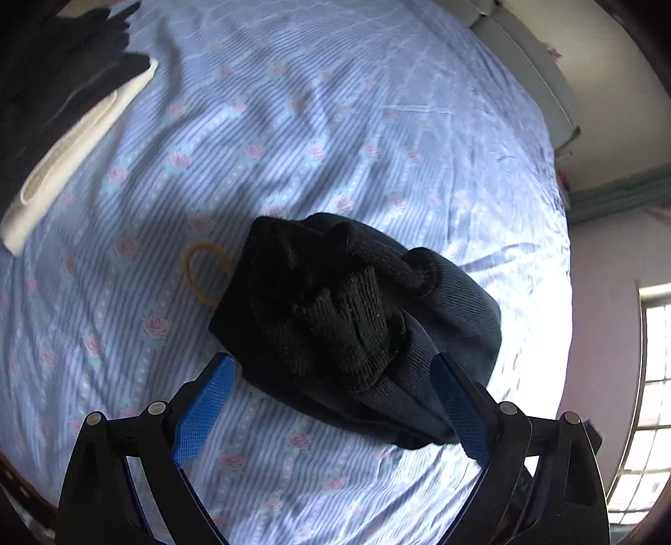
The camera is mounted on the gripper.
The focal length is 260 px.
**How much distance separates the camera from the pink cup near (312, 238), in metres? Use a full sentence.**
I don't see any pink cup in this image.

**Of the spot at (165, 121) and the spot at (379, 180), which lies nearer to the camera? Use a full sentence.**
Out of the spot at (165, 121) and the spot at (379, 180), closest to the camera is the spot at (165, 121).

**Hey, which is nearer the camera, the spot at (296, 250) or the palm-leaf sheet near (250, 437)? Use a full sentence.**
I can't tell, because I don't see any palm-leaf sheet.

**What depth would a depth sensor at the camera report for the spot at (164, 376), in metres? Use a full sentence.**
From the viewpoint of this photo, the spot at (164, 376) is 0.158m away.

